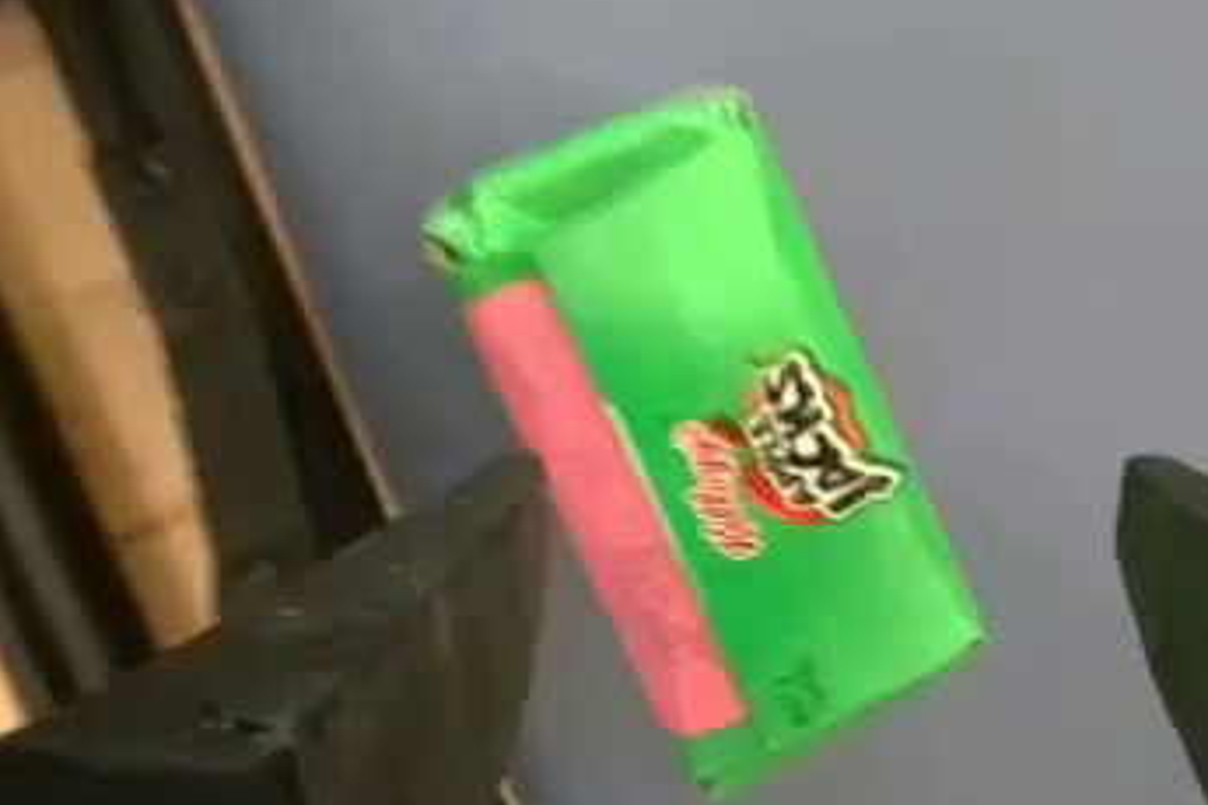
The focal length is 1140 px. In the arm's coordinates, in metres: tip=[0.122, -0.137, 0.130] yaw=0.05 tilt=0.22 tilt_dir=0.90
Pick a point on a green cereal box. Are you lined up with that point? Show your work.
Green cereal box: pixel (705, 495)
Spot straight below the gripper: (782, 416)
Gap right in the picture: about -0.009 m
Gap up in the picture: about -0.010 m
Picture right, in the arm's axes = (cos(yaw), sin(yaw)) = (cos(0.05), sin(0.05)) = (0.999, 0.050)
Picture up, in the arm's axes = (-sin(yaw), cos(yaw)) = (-0.050, 0.999)
Move = gap right * picture right + gap up * picture up = -0.009 * (0.999, 0.050) + (-0.010) * (-0.050, 0.999) = (-0.008, -0.010) m
Target = tip + move = (0.122, -0.137) + (-0.008, -0.010) = (0.114, -0.147) m
Length of the move = sqrt((-0.008)^2 + (-0.010)^2) = 0.013 m
Lined up (within 0.02 m)? 0.013 < 0.02, so yes
